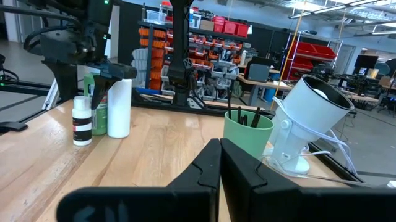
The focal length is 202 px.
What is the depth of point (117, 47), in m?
3.515
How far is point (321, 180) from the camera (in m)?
0.429
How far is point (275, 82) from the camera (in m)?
2.249
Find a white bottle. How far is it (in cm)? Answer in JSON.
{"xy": [119, 106], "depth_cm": 43.6}
